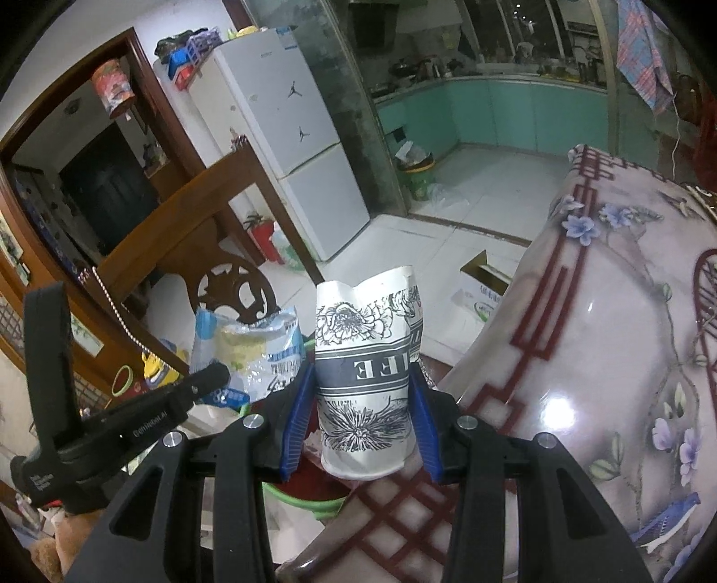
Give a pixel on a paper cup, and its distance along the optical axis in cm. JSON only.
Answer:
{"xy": [365, 381], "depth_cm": 10.1}

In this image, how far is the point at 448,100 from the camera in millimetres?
1991

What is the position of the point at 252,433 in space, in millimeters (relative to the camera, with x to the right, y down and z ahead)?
(-31, 38, 69)

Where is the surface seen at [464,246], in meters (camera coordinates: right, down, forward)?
(0.571, -0.302, 1.391)

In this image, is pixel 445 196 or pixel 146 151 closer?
pixel 445 196

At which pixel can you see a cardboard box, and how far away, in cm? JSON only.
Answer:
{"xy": [482, 287], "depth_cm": 96.3}

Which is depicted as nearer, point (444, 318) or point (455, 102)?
point (444, 318)

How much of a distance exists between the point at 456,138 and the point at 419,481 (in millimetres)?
2927

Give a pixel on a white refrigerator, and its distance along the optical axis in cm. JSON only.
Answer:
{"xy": [287, 148], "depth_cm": 123.0}

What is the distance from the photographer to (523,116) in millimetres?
1673

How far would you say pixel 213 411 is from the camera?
0.556 meters

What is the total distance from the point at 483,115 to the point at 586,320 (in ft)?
8.704

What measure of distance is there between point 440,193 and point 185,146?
1.762 meters

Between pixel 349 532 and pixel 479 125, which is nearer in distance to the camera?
pixel 349 532

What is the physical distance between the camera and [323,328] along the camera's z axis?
4.35 inches

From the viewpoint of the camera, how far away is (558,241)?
0.269 meters

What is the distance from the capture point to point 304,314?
1.483 metres

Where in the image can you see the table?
[605,359]

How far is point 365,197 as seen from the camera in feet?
6.135

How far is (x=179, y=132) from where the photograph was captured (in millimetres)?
1164

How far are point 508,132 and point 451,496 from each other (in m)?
2.775
